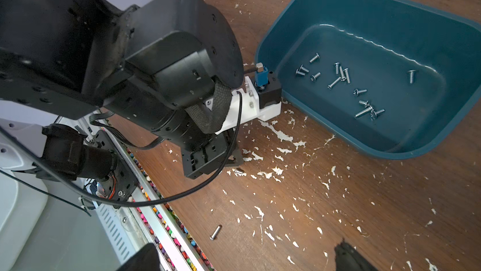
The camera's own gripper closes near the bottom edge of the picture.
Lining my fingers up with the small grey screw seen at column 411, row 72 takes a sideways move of 0.223 metres right.
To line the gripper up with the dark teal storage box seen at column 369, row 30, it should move 0.180 metres right and 0.101 metres up.
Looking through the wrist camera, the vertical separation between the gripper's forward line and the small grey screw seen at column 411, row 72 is 0.053 metres up.
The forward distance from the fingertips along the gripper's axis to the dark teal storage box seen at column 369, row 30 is 0.264 metres.
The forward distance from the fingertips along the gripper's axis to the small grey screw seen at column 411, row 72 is 0.214 metres.
